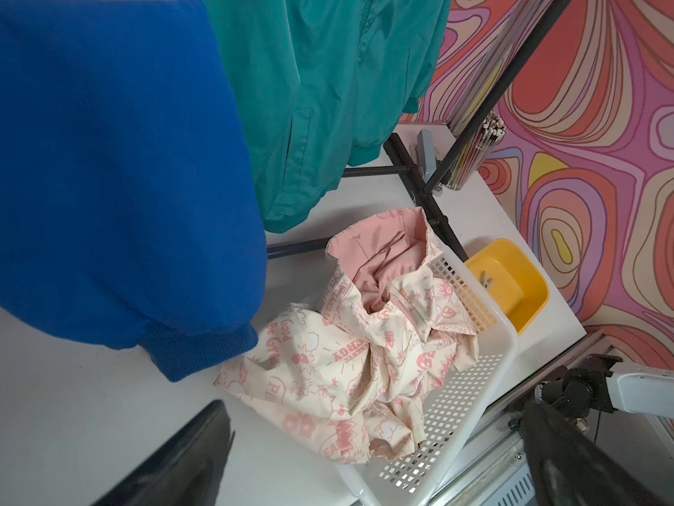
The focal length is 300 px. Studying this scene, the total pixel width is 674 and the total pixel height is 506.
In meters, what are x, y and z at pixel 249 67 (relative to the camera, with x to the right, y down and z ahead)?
(-0.056, -0.114, 0.203)

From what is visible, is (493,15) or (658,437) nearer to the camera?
(658,437)

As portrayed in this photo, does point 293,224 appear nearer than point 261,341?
No

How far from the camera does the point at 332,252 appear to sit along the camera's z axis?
43.1cm

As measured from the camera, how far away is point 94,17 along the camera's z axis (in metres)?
0.08

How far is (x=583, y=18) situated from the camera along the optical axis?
2.034ft

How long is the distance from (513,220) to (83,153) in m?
0.98

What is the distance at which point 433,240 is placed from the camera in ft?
1.55

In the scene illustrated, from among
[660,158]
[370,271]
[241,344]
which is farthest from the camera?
[660,158]

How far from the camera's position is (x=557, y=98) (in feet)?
2.28

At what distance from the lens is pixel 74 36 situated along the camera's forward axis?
0.266 ft

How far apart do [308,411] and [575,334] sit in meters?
0.71

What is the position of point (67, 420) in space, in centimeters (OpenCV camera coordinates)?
(-30.1, 17.7, 38.0)

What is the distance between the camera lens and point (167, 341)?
19.1 centimetres

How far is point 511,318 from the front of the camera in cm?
62.5

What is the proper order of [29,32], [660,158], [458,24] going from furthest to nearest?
[458,24] > [660,158] > [29,32]

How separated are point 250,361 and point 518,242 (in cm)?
74.9

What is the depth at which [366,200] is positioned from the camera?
0.68 m

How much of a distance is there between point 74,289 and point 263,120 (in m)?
0.16

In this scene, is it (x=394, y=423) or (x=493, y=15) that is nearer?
(x=394, y=423)

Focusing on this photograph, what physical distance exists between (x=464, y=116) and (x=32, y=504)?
3.818 ft

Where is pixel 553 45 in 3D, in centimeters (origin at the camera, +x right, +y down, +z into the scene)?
(54.9, -49.2, 68.5)

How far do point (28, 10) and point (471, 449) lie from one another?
0.61 m
